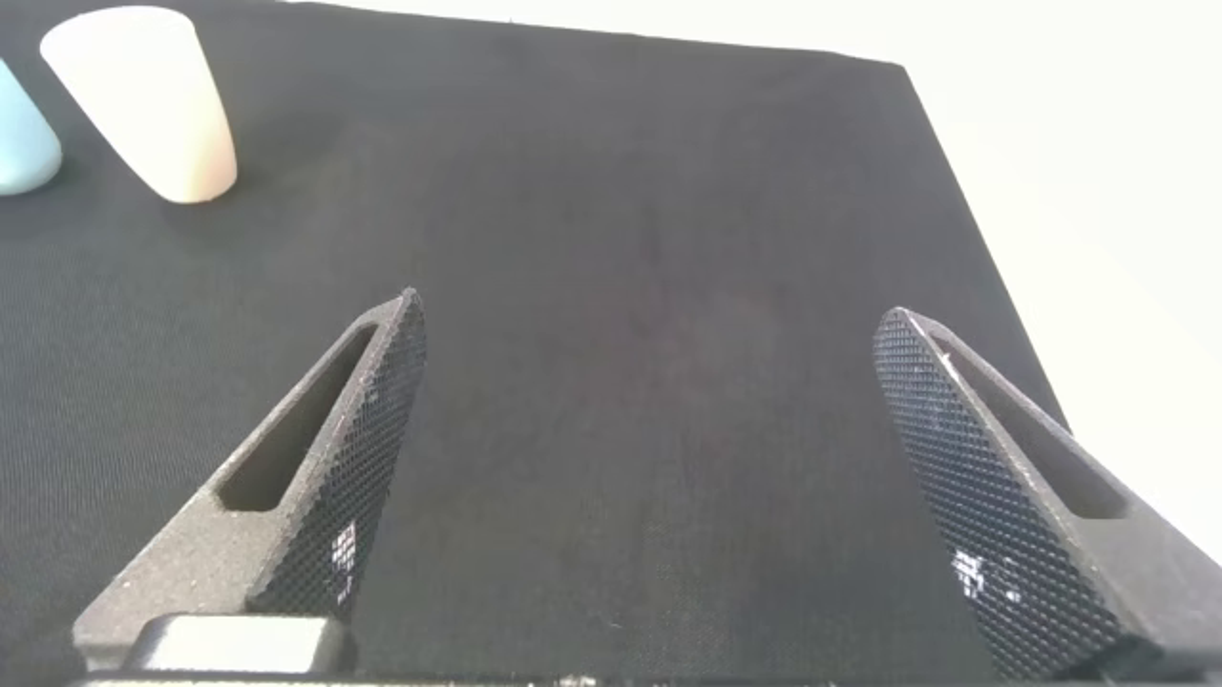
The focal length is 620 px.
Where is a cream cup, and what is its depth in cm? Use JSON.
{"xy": [147, 100], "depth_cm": 36.4}
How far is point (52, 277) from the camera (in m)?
0.387
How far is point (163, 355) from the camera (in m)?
0.356
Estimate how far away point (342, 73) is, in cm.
54.7
